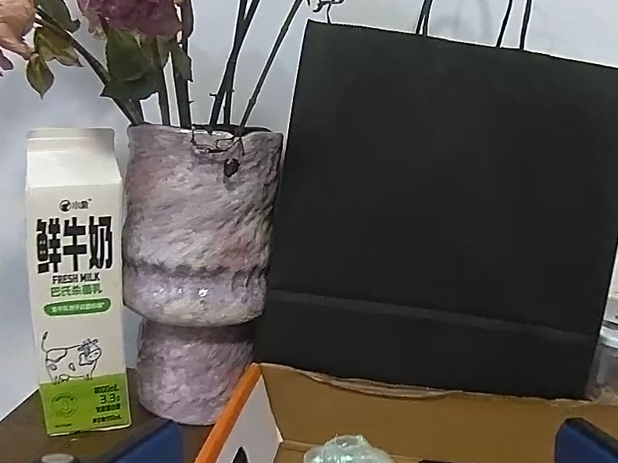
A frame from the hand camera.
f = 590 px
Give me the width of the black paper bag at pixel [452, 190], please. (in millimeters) 249mm
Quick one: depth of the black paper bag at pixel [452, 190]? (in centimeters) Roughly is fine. 41cm
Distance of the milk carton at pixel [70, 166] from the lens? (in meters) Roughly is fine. 0.37m
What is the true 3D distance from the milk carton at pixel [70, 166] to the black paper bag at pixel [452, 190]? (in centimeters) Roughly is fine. 28cm
